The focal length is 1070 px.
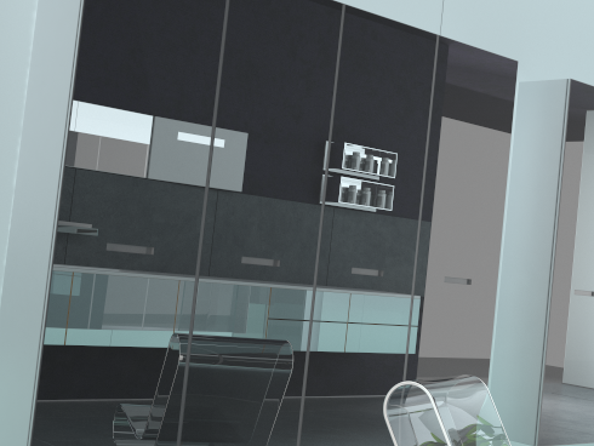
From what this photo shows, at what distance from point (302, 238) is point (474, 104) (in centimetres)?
141

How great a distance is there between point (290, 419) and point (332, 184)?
113cm

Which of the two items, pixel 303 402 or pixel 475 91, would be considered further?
pixel 475 91

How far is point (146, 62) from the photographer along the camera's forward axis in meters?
4.48

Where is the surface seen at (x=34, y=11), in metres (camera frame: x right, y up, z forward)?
(-1.11, 0.89, 4.59)

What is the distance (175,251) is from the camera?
4.62 metres

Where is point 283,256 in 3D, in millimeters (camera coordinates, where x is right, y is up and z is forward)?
(-63, -154, 5005)

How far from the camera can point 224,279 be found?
4.79 metres

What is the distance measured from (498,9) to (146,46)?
9.37 feet

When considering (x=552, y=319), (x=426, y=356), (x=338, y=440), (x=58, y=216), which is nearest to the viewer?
(x=58, y=216)

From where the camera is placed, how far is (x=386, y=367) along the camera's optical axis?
216 inches

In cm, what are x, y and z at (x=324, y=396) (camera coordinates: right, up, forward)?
(13, -84, 521)

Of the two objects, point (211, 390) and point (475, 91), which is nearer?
point (211, 390)

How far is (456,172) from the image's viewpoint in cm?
576

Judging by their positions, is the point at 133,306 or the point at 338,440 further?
the point at 338,440

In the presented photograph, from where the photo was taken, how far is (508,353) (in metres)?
6.56

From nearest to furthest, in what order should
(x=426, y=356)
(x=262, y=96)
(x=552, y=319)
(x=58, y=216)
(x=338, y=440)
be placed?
1. (x=58, y=216)
2. (x=262, y=96)
3. (x=338, y=440)
4. (x=426, y=356)
5. (x=552, y=319)

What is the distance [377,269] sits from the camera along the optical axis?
541 cm

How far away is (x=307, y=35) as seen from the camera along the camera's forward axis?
5.04 meters

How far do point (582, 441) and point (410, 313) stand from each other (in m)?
1.81

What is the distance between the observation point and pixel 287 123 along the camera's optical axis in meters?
4.99

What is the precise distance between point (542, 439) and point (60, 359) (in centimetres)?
324

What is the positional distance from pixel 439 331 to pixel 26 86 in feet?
8.21
